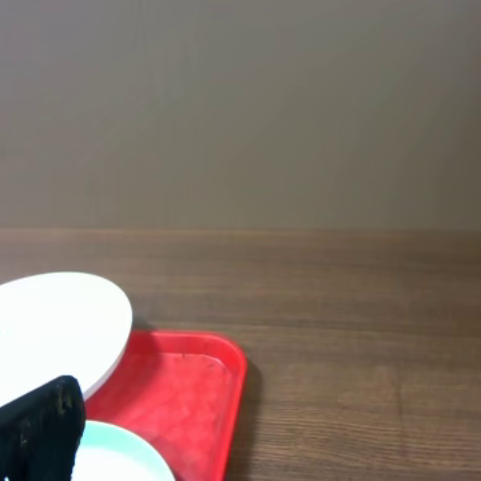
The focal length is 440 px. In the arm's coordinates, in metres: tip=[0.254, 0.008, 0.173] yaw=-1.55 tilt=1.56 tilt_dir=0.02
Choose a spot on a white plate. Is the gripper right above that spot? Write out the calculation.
White plate: pixel (2, 354)
Where the gripper would land: below the image
Error right in the image ≈ -0.255 m
Error up in the image ≈ 0.224 m
Image right, in the arm's axes = (cos(yaw), sin(yaw)) = (cos(-1.55), sin(-1.55)) = (0.021, -1.000)
Image up, in the arm's axes = (-sin(yaw), cos(yaw)) = (1.000, 0.021)
Move = error right × image right + error up × image up = -0.255 × (0.021, -1.000) + 0.224 × (1.000, 0.021) = (0.219, 0.260) m
Goal = tip + move = (0.254, 0.008) + (0.219, 0.260) = (0.473, 0.268) m
Distance to move = √(0.219² + 0.260²) = 0.340 m
Lined up (within 0.02 m)? 0.340 ≥ 0.02, so no
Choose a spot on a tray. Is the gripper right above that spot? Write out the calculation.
Tray: pixel (189, 388)
Where the gripper would land: below the image
Error right in the image ≈ -0.085 m
Error up in the image ≈ 0.193 m
Image right, in the arm's axes = (cos(yaw), sin(yaw)) = (cos(-1.55), sin(-1.55)) = (0.021, -1.000)
Image up, in the arm's axes = (-sin(yaw), cos(yaw)) = (1.000, 0.021)
Move = error right × image right + error up × image up = -0.085 × (0.021, -1.000) + 0.193 × (1.000, 0.021) = (0.191, 0.089) m
Goal = tip + move = (0.254, 0.008) + (0.191, 0.089) = (0.445, 0.097) m
Distance to move = √(0.191² + 0.089²) = 0.211 m
Lined up (within 0.02 m)? 0.211 ≥ 0.02, so no
